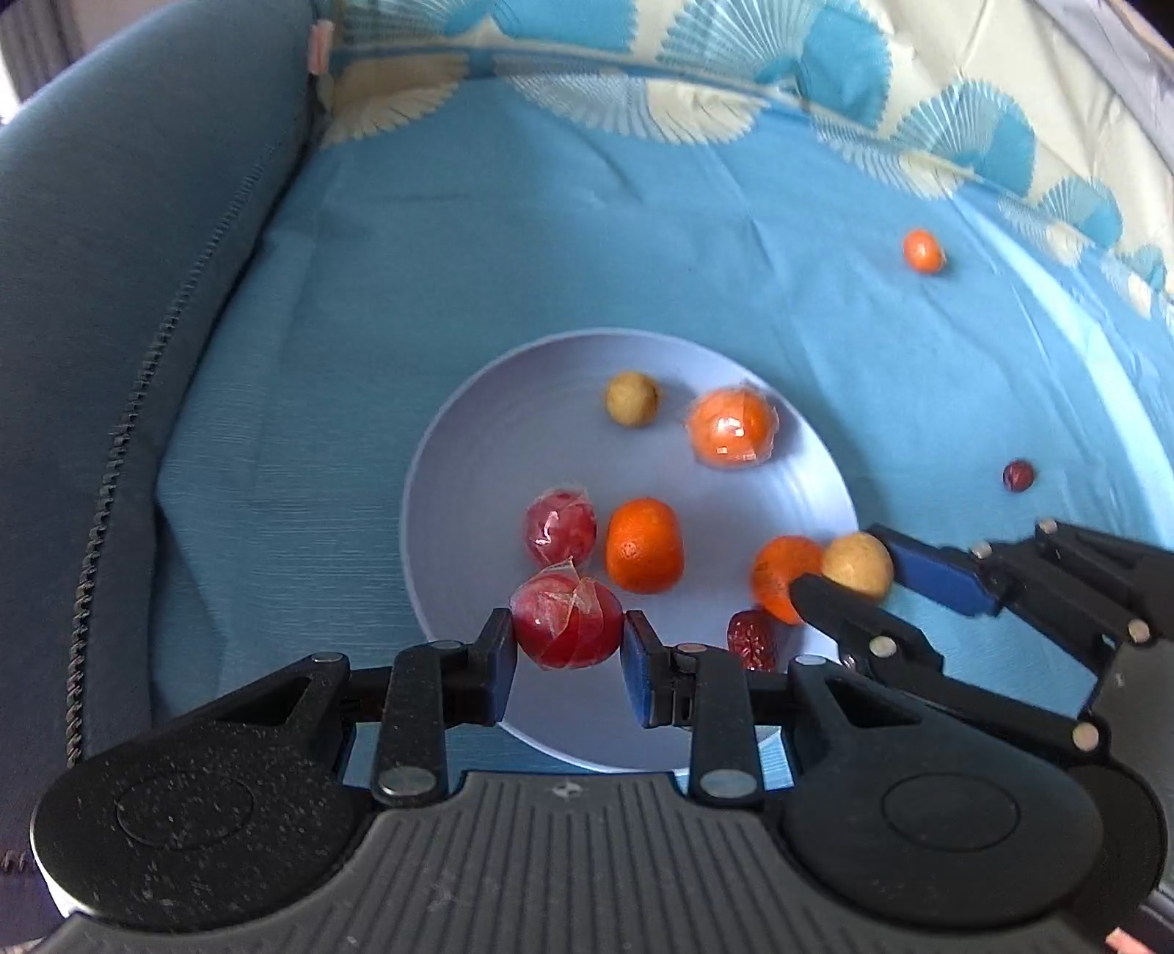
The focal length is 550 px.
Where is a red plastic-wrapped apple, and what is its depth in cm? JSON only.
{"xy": [569, 621], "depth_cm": 13.6}
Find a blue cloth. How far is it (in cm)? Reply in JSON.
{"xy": [495, 223], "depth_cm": 32.0}
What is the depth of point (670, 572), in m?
0.207
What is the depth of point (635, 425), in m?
0.252
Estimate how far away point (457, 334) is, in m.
0.276
